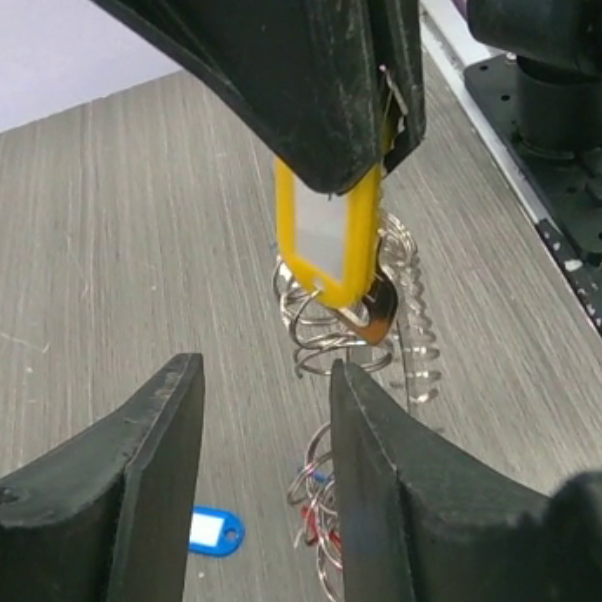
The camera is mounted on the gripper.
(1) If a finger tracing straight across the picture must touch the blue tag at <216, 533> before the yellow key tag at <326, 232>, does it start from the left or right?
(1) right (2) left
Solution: 2
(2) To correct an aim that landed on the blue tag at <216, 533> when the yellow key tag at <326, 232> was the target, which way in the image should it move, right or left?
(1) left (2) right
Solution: 2
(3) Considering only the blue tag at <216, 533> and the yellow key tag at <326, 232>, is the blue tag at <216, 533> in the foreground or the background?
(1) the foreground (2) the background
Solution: 2
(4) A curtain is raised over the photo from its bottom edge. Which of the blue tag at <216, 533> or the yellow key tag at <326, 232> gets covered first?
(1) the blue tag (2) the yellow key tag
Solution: 1
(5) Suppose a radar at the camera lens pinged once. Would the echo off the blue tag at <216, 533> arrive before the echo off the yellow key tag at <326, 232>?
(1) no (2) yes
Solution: 1
